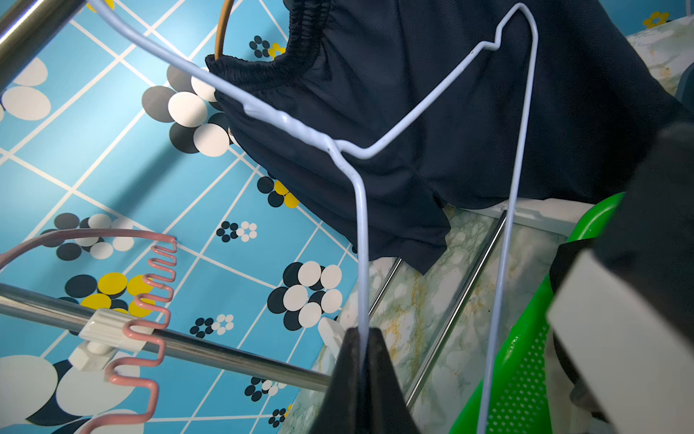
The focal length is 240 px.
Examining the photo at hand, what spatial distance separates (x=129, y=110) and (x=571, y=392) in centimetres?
64.3

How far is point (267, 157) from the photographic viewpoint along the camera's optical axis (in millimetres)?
396

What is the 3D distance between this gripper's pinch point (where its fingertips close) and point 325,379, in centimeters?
34.6

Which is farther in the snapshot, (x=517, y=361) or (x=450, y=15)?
(x=517, y=361)

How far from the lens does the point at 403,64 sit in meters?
0.241

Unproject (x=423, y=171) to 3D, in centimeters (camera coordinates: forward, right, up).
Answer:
(36.7, 9.8, 4.6)

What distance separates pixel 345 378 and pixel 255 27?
1.877 ft

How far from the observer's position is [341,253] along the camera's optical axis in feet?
2.000

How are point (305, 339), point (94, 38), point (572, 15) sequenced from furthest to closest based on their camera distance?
point (305, 339)
point (94, 38)
point (572, 15)

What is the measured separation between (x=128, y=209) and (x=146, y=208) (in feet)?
0.073

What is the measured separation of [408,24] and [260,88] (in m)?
0.195

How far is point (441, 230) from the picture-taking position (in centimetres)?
48.3

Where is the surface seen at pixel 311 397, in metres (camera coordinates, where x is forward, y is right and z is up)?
(0.529, -0.102, -0.396)

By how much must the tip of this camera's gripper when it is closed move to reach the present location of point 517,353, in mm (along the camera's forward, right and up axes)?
(152, 161, -92)

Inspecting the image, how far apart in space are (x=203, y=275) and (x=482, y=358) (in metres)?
0.488

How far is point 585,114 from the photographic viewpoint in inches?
9.55

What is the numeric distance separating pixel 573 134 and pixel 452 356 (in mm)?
330

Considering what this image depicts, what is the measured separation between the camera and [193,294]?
1.464 ft

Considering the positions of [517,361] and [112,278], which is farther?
[112,278]

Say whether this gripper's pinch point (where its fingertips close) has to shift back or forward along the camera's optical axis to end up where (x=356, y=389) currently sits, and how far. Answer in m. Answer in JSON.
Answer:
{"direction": "back", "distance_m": 0.029}

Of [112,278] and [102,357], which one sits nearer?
[102,357]

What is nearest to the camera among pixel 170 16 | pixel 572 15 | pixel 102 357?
pixel 572 15

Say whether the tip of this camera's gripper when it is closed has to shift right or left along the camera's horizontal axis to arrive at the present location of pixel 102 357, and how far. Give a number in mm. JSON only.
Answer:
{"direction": "left", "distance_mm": 242}

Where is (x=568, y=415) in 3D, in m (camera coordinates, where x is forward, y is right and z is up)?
(0.219, 0.189, -0.179)

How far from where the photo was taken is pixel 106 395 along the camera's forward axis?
1.282 ft

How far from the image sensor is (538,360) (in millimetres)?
252

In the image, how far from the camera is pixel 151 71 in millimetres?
392
